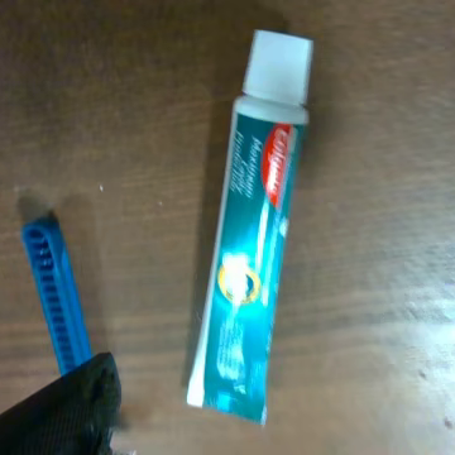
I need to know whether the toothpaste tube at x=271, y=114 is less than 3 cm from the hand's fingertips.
no
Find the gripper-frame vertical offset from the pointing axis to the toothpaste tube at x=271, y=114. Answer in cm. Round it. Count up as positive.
5
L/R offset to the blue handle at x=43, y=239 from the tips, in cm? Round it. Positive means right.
-9
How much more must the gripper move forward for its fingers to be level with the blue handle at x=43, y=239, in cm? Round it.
6
